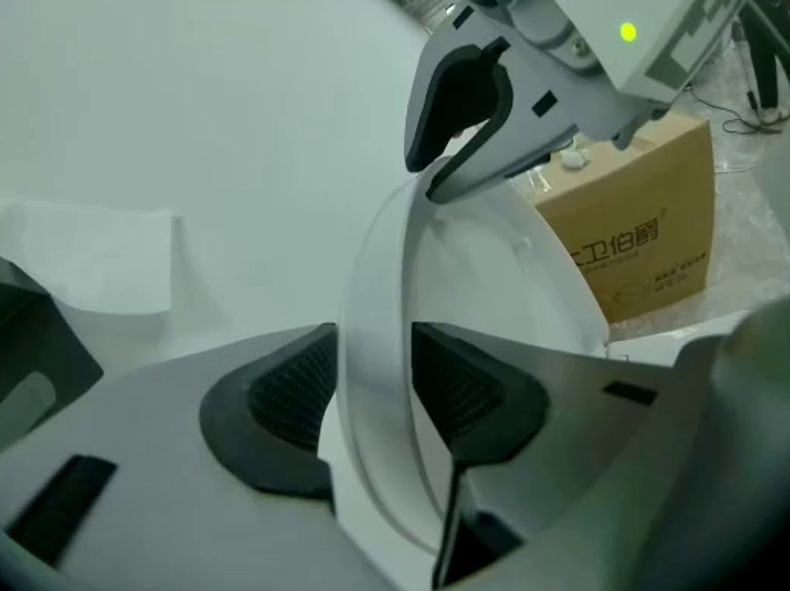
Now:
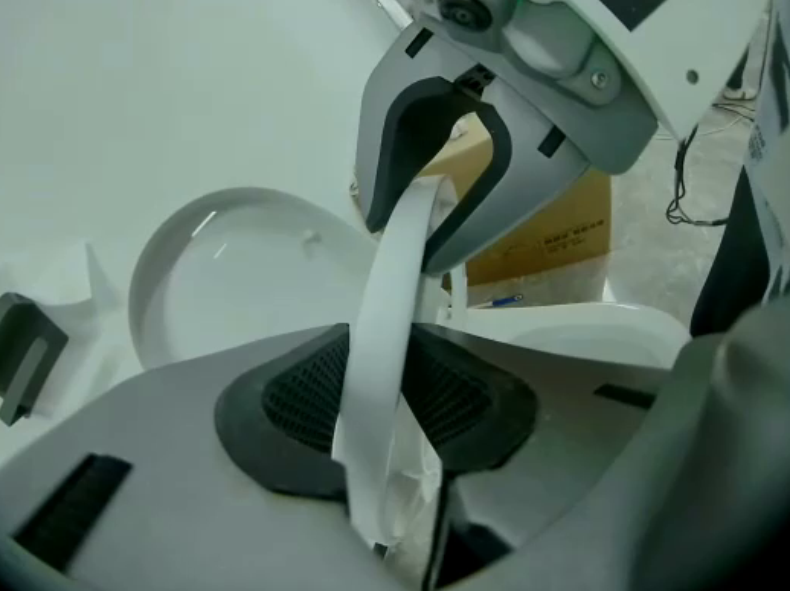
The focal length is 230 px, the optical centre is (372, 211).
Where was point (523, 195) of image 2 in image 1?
moved
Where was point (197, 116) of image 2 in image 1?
[334, 104]
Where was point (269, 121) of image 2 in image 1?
[396, 130]
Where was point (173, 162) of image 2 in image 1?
[312, 142]
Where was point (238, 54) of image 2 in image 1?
[360, 60]
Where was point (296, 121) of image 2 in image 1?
hidden
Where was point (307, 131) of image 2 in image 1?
hidden
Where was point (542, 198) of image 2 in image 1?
moved
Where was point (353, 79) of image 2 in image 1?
hidden
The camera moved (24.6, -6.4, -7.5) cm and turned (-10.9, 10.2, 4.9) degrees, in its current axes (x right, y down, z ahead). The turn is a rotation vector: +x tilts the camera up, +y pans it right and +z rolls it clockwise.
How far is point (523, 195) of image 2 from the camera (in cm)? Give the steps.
Match in image 1: it moved, so can't triangulate
Estimated depth ~ 8.1 cm
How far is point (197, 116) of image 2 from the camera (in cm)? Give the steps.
Match in image 1: (334, 104)
Lens distortion: too large to triangulate
Estimated depth ~ 45.9 cm
